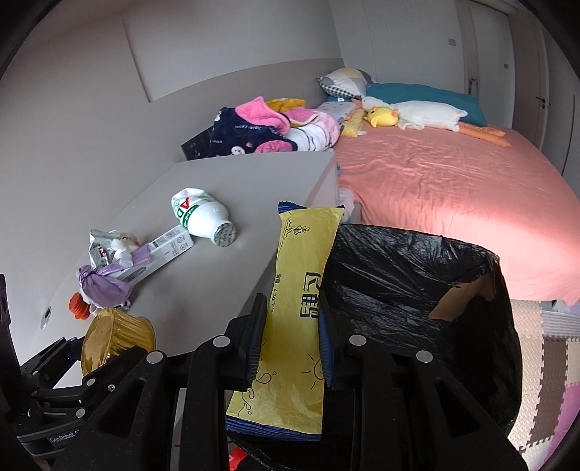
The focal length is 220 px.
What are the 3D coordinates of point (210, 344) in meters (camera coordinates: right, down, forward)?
(-0.030, 0.038, 0.075)

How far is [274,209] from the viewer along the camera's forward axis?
29.9cm

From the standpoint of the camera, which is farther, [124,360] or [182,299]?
[182,299]

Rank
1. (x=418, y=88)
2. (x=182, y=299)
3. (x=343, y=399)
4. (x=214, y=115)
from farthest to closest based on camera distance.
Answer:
(x=418, y=88)
(x=214, y=115)
(x=343, y=399)
(x=182, y=299)

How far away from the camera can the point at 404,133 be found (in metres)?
1.064

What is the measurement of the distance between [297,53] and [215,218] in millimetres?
1490

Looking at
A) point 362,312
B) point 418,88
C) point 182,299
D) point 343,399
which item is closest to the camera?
point 182,299

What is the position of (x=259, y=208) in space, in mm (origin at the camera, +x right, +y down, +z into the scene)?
(-43, -50, 308)

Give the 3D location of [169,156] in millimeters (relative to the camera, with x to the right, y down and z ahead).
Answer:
(-364, -266, 566)

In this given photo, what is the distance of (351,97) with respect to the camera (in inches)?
55.80

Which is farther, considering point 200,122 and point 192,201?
point 200,122

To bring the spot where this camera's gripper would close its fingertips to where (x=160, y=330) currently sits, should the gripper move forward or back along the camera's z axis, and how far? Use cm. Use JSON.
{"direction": "forward", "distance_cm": 6.9}

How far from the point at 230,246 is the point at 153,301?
0.397 ft

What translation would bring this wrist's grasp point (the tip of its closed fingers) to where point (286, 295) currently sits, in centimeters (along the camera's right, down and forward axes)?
(-0.2, -1.1, -2.2)

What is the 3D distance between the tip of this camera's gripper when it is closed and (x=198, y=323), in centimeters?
12.2

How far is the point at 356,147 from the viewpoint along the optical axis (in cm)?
98.9

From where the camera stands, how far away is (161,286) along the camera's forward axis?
0.796 ft

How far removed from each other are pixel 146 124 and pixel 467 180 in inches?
46.13

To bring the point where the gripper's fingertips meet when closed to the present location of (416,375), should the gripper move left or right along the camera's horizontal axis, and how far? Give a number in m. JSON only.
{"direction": "right", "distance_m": 0.040}

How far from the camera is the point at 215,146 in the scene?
637 mm

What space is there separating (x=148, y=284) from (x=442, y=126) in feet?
5.392

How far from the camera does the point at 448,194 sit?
0.659 m

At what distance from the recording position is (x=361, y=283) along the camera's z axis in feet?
1.418

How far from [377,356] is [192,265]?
243 millimetres

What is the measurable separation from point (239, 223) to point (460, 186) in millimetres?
861

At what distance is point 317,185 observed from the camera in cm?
33.0

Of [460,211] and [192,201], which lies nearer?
[192,201]
